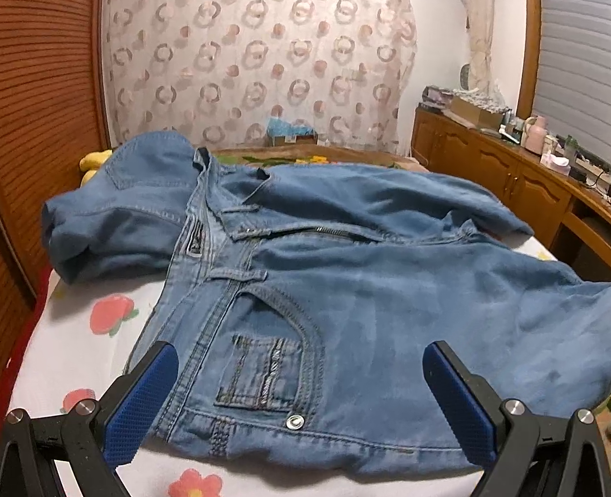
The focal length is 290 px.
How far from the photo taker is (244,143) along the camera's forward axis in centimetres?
204.1

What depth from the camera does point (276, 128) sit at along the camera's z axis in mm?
1960

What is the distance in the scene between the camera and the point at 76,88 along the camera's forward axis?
0.706 metres

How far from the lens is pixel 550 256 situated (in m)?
0.346

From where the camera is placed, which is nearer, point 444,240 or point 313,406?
point 313,406

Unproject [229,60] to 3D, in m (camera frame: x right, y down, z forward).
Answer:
(-0.510, -1.302, 1.694)

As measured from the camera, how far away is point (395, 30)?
170.3cm

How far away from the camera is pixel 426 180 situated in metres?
0.450

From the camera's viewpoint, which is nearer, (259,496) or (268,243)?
(259,496)

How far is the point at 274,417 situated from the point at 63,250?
0.718ft

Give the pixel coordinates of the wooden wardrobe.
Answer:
(21, 108)

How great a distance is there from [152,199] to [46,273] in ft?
2.059

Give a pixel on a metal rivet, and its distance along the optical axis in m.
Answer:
[294,422], 0.150 m

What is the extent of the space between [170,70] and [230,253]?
203.0 cm

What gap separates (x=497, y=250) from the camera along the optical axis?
0.282 meters

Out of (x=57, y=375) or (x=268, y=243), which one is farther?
(x=268, y=243)

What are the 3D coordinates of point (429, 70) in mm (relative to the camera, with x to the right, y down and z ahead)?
(994, -1440, 1914)

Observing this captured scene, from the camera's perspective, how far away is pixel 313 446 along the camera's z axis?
0.136 meters

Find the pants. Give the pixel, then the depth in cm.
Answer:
(354,286), 25.1 cm

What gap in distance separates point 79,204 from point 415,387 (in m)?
0.325
